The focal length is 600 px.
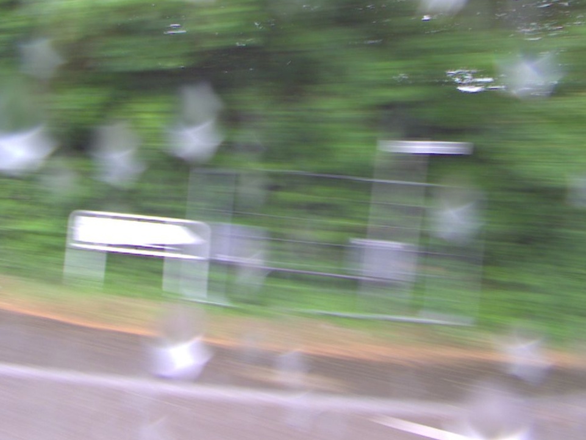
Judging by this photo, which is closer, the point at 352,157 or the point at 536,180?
the point at 352,157

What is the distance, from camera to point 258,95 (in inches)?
304

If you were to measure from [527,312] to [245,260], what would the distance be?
13.6 feet

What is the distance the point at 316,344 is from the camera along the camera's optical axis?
7.42 m

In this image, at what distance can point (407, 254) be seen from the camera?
869 cm

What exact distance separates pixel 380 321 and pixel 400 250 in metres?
0.99

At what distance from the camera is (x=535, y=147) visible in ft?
25.7

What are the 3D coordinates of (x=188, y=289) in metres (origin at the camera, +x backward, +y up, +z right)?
(-8.10, -0.91, -1.42)

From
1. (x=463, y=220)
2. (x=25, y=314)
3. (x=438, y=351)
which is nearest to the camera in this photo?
(x=25, y=314)

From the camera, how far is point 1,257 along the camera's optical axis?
894 centimetres

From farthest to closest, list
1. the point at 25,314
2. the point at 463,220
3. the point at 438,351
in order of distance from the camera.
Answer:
the point at 463,220, the point at 438,351, the point at 25,314

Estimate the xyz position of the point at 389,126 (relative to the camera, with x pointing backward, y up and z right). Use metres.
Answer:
(-8.84, 1.30, 1.39)

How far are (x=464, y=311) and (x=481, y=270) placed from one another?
1.14 metres

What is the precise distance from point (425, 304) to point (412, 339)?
2.06ft

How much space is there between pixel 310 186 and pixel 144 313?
2.77 m

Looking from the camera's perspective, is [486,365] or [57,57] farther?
[57,57]

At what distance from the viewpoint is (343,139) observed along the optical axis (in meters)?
7.70

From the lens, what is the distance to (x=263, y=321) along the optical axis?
25.5ft

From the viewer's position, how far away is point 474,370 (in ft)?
22.9

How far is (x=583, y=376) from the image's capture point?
7085mm

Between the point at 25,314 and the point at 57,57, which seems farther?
the point at 57,57

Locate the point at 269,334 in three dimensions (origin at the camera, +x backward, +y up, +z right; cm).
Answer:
(-750, -139, -29)

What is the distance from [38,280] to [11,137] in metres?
2.33
